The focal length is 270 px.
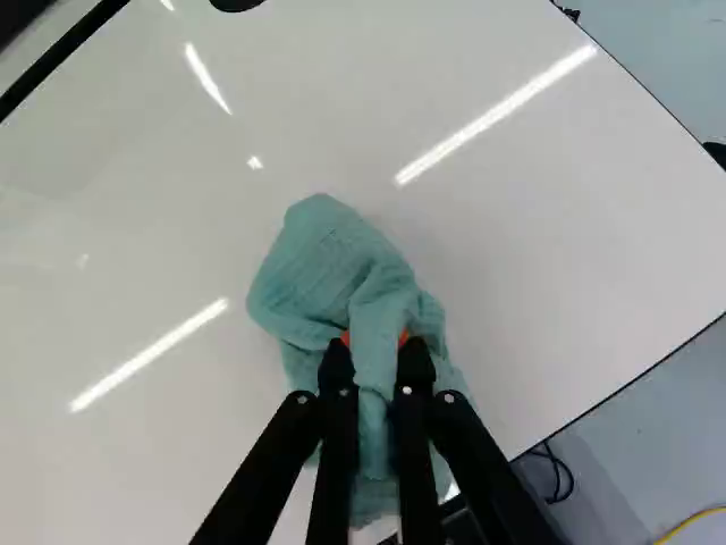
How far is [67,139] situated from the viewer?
11.19 inches

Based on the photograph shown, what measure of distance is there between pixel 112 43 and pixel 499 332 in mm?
503

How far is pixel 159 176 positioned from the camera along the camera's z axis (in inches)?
10.22

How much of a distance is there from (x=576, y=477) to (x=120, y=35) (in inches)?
54.87

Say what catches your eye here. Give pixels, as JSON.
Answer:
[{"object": "towel", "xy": [329, 266]}]

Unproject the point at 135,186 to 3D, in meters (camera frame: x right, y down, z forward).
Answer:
(-0.236, -0.093, 0.262)

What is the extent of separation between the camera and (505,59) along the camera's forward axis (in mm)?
220

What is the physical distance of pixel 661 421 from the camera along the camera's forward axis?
0.808 m

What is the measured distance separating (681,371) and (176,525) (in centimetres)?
127.4

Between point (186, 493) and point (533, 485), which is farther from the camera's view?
point (533, 485)

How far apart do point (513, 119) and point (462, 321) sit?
0.542 ft

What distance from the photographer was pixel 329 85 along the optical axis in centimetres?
24.2

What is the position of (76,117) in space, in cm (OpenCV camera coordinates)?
(-33.0, -18.1, 28.6)

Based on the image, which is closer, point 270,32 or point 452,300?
point 452,300

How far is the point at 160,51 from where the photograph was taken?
0.277 metres

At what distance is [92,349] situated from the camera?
0.822 feet

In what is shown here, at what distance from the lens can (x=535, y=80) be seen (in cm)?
21.5

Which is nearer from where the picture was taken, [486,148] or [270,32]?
[486,148]
